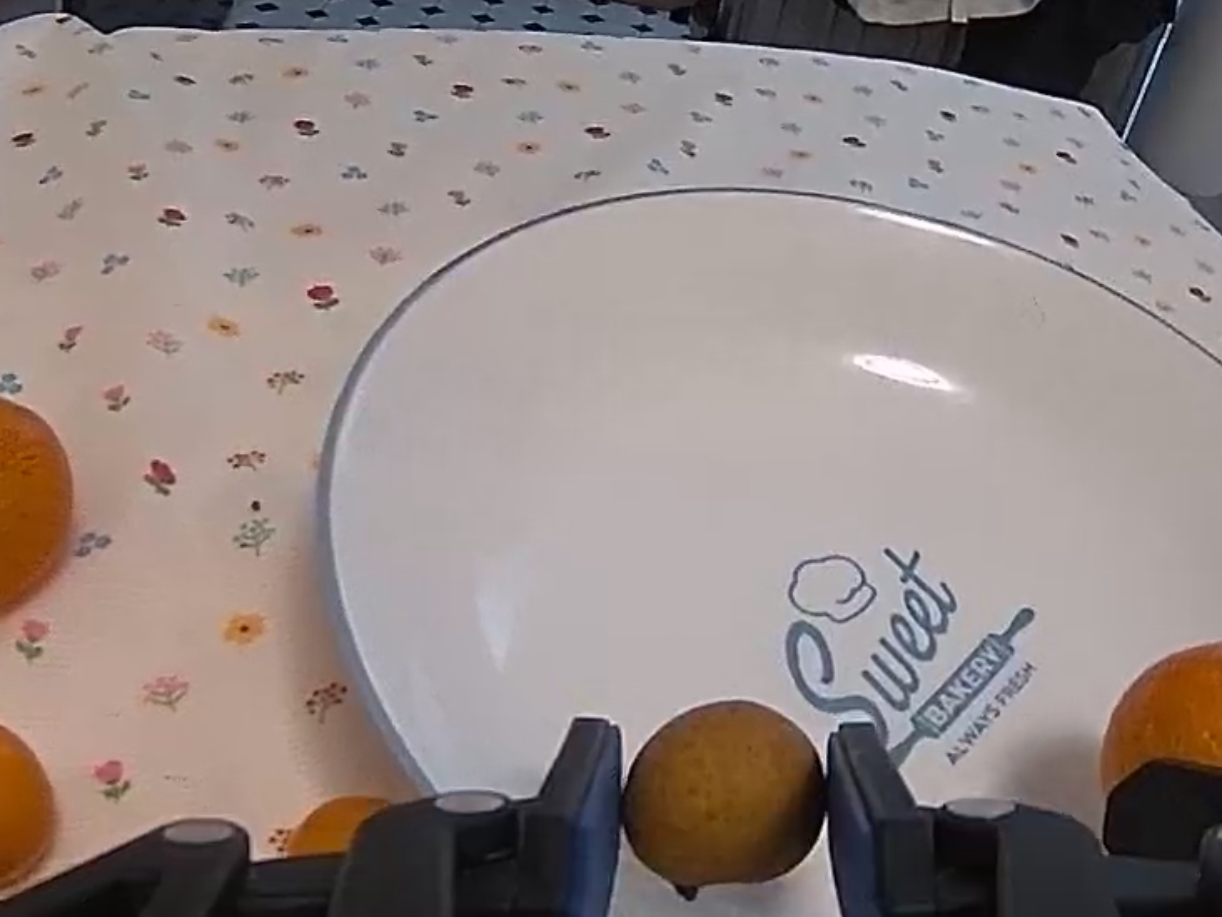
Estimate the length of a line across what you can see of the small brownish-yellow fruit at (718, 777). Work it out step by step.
Actual size ≈ 2.0 cm
Edges: (703, 706), (742, 884)
Size in the image = √((742 - 703)² + (884 - 706)²) = 182 px
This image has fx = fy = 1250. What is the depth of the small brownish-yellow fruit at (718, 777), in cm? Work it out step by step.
Depth = focal length × actual size / size in the image = 1250 × 2.0 / 182 = 13.7 cm
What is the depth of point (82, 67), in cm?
33.2
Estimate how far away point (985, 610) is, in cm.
24.8
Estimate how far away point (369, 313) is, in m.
0.28
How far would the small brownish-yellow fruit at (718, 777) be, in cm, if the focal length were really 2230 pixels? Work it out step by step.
Depth = focal length × actual size / size in the image = 2230 × 2.0 / 182 = 24.5 cm
